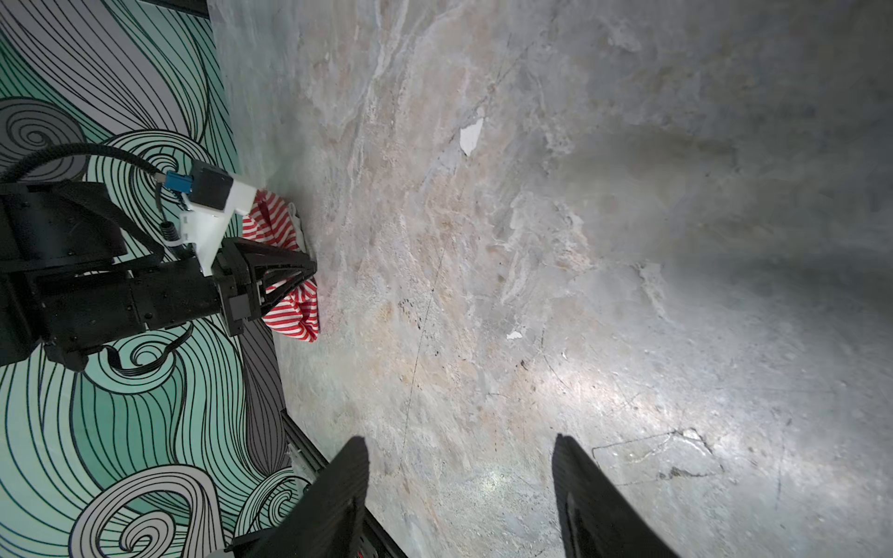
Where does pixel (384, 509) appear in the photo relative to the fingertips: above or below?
Below

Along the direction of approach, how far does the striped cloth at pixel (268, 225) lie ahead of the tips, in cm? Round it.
30 cm

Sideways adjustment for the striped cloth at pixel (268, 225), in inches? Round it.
Left by 9 in

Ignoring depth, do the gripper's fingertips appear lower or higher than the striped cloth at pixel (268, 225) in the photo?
Lower

